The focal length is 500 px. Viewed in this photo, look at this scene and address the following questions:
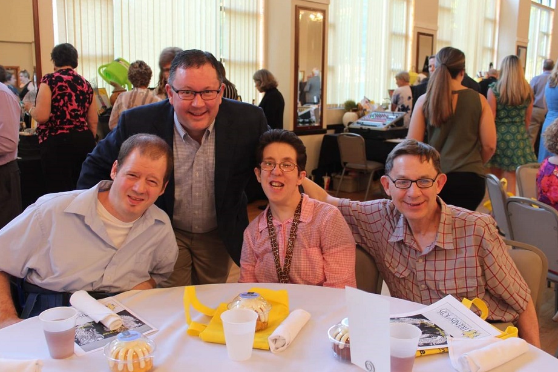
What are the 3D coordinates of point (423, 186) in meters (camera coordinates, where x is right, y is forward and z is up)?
(0.51, 1.75, 0.00)

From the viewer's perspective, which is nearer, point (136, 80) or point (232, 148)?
point (232, 148)

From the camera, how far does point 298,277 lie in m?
1.84

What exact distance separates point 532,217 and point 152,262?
1.94m

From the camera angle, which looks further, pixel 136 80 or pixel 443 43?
pixel 443 43

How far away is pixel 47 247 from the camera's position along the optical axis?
1618 mm

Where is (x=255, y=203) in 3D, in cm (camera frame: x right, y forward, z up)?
(-29, 613, -21)

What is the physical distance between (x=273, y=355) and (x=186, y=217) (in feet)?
3.68

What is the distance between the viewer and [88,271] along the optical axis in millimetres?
1628

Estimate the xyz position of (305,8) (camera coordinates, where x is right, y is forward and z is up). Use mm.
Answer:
(354, 6702, 2382)

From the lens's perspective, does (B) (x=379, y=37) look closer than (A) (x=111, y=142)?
No

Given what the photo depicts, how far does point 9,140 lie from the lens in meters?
2.92

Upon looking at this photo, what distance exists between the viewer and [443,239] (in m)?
1.71

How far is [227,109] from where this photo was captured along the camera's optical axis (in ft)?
7.15

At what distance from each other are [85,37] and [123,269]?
418 cm

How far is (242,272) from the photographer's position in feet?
6.21

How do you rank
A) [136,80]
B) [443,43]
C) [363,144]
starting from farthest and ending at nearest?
[443,43] → [363,144] → [136,80]

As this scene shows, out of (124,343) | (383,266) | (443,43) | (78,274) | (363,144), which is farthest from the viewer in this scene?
(443,43)

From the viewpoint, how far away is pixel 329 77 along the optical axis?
7.92 metres

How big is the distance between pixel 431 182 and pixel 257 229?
0.66 metres

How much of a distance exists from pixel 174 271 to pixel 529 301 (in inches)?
58.6

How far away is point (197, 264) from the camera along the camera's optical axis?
7.86 ft

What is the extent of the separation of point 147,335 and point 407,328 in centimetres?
66
